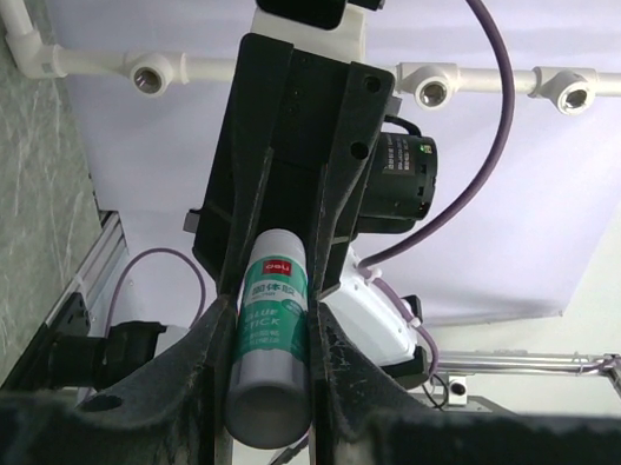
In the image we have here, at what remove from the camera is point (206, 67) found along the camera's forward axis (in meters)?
0.55

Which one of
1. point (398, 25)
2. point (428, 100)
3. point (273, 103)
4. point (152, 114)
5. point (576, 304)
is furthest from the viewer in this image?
point (576, 304)

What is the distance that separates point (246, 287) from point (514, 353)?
974mm

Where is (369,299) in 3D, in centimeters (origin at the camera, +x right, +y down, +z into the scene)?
(5.2, 6.0, 45.5)

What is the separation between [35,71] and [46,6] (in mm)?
127

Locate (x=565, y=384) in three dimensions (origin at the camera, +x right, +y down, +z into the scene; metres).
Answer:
(0.529, 0.316, 1.054)

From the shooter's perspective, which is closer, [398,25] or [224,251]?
[224,251]

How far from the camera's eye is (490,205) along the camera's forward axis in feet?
2.89

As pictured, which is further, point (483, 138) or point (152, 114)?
point (483, 138)

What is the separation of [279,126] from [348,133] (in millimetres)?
35

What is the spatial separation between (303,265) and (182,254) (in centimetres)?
76.2

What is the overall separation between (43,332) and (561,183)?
0.82 metres

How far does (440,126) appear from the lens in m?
0.79

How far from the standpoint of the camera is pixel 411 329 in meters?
0.52

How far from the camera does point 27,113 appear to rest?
0.58m

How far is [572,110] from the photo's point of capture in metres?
0.55

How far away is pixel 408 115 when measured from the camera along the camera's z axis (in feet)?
2.53

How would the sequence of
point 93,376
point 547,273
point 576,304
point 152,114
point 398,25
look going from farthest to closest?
point 576,304, point 547,273, point 152,114, point 398,25, point 93,376

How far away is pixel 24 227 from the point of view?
1.865ft

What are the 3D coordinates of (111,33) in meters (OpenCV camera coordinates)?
(-0.271, -0.270, 0.688)

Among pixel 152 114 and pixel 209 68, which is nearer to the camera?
pixel 209 68

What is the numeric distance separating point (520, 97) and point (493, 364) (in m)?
0.51

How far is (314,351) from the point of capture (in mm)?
102
